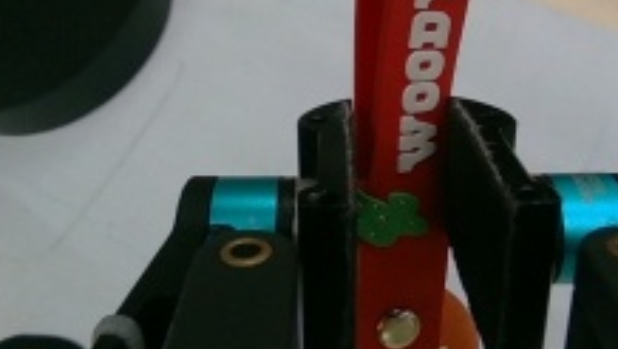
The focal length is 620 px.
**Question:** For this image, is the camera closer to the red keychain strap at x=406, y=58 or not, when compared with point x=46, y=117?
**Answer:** yes

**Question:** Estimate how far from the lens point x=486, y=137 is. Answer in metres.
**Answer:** approximately 0.09 m

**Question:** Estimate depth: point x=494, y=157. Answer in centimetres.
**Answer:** approximately 8 cm

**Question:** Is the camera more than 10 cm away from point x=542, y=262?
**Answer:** no

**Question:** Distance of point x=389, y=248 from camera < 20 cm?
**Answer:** yes

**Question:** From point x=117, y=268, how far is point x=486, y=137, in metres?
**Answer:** approximately 0.24 m

